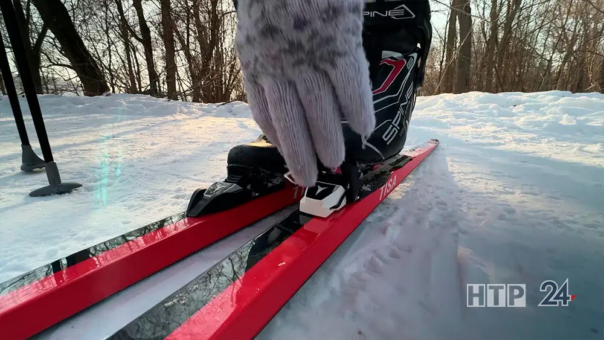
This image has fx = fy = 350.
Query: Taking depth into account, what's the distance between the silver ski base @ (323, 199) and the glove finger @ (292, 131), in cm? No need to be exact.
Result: Straight line: 10 cm.
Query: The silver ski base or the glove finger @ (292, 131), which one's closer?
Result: The glove finger, by the look of it.
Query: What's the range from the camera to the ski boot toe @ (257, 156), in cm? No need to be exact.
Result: 37 cm or so.
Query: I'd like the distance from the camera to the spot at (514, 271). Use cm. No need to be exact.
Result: Its depth is about 30 cm.
